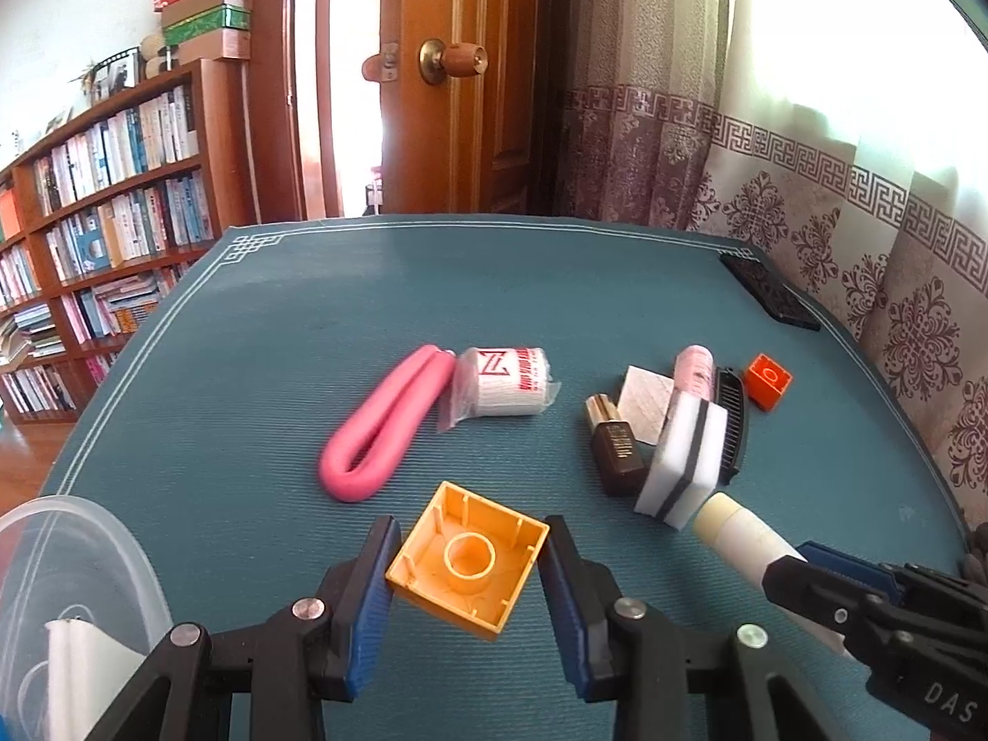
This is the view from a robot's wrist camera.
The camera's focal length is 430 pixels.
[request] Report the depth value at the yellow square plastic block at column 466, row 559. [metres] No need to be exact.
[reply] 0.10
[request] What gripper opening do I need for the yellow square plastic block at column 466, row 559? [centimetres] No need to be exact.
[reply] 3
